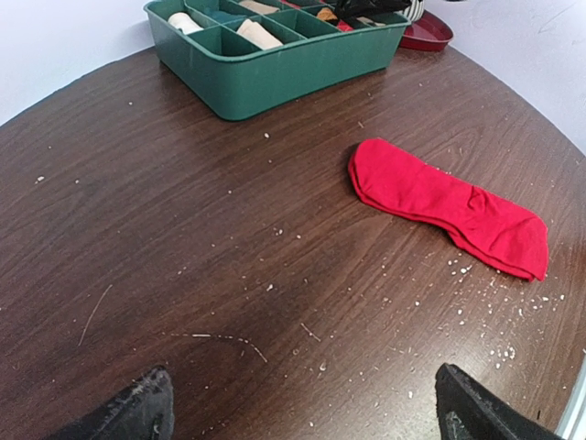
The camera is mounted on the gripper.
Operator: Toward which side edge of the image should the red sock @ column 504, row 234 be moved to line up with the gripper?
Robot: left
Operator: would the gripper's fingertips end up short of the red sock @ column 504, row 234 after going 13 in forward?
Robot: no
Operator: Where the green plastic tray @ column 241, row 80 is the reference, is the red sock @ column 504, row 234 right or left of it in the photo?
Robot: right
Operator: The green plastic tray @ column 241, row 80 doesn't move. Which direction in the frame, up or down, does the red sock @ column 504, row 234 have to travel to reach it?
Robot: up
